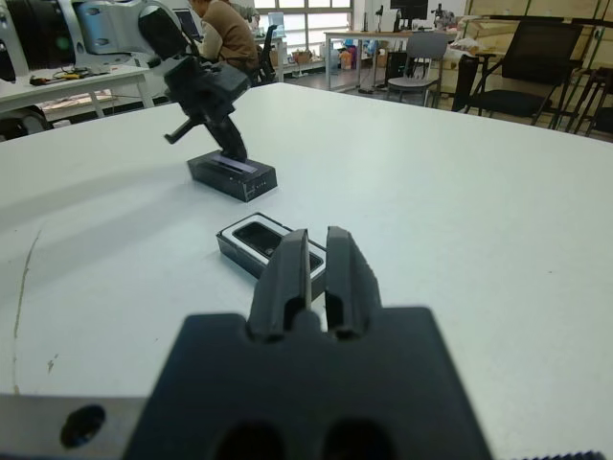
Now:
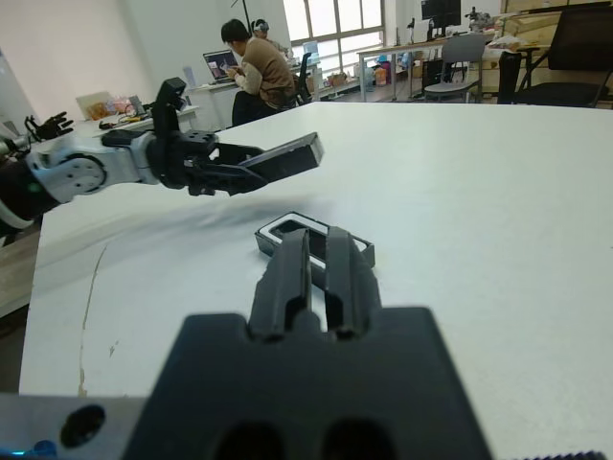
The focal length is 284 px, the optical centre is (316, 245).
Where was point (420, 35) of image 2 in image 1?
[388, 25]
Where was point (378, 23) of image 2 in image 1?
[347, 4]
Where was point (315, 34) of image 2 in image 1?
[282, 5]
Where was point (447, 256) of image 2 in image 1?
[405, 270]
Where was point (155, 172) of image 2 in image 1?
moved
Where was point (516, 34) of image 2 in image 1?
[476, 37]
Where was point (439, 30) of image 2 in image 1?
[405, 21]
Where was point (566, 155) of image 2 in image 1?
[512, 173]
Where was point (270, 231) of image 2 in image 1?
[233, 233]
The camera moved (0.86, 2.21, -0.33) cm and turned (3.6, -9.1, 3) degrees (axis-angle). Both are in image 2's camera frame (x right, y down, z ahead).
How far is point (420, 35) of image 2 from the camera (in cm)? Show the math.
Match in image 1: (388, 25)
Lens distortion: small
Corrected for the turn = (388, 25) rotated by (-3.6, 9.1, -3) degrees = (422, 38)
Parallax in y = 38 - 35 = 3 px, too small to triangulate
Depth ≈ 338.0 cm
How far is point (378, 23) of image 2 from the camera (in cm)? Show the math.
Match in image 1: (347, 4)
Lens distortion: small
Corrected for the turn = (347, 4) rotated by (-3.6, 9.1, -3) degrees = (379, 25)
Parallax in y = 25 - 23 = 2 px, too small to triangulate
Depth ≈ 437.4 cm
